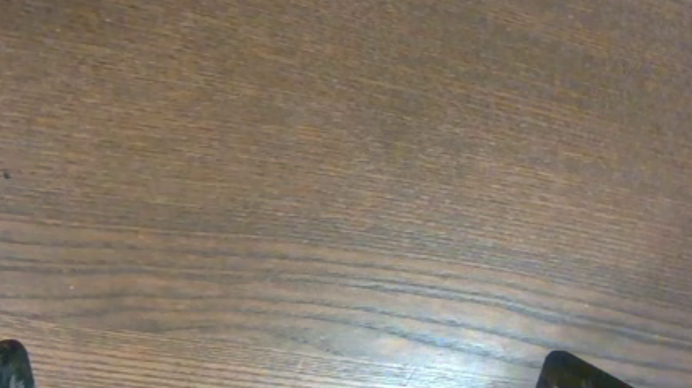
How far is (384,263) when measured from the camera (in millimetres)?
214

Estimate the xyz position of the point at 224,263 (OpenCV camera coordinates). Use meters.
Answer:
(-0.046, 0.026, 0.196)

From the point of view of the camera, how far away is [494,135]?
0.737ft

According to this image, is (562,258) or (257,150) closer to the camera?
(257,150)

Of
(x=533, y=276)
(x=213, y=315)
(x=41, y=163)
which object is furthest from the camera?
(x=533, y=276)

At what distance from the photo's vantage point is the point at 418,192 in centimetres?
21.7

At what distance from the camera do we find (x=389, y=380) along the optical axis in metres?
0.219

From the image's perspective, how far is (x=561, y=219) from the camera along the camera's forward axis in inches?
9.30

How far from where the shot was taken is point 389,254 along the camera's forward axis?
8.46 inches

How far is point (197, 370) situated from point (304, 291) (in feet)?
0.166

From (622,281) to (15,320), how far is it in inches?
9.87

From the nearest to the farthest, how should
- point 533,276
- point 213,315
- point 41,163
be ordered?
point 41,163 < point 213,315 < point 533,276

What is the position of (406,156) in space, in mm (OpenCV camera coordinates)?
(24, -15, 214)

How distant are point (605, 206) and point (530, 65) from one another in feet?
0.234

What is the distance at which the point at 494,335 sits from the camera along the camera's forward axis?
23.1 centimetres

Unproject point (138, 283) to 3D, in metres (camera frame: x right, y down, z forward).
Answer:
(-0.076, 0.033, 0.188)

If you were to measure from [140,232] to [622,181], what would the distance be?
0.206m

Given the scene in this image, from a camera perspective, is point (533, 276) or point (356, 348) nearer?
point (356, 348)

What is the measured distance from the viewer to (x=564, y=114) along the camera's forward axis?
0.233 m

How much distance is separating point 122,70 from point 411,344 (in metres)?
0.155

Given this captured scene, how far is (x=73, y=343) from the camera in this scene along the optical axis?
18.3cm

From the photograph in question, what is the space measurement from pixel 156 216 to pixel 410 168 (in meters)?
0.100
